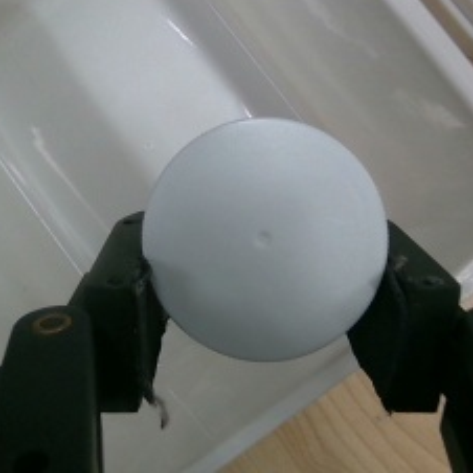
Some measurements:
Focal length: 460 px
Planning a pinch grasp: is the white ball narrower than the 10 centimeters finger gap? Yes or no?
yes
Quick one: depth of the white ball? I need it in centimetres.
about 8.1 centimeters
